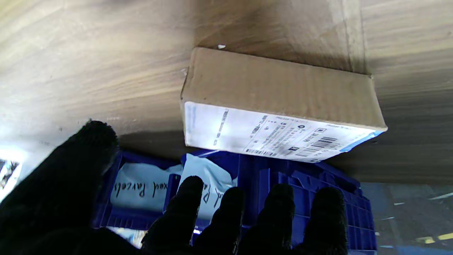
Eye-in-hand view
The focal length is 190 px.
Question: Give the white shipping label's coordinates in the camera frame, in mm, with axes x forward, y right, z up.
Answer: (134, 5, 1)

